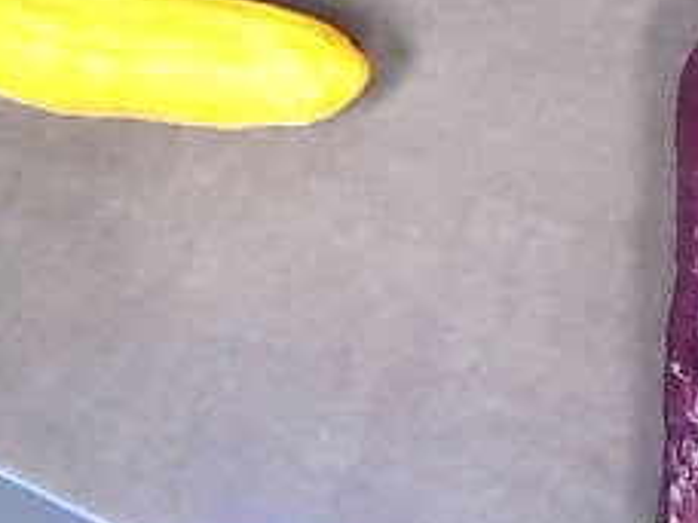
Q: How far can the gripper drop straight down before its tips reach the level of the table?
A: 25.9 cm
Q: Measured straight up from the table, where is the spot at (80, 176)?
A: 0.0 cm
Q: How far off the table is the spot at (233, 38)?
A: 3.9 cm
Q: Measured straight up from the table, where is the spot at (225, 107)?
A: 3.1 cm
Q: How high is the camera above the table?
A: 38.9 cm
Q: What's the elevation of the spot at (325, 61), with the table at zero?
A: 3.0 cm
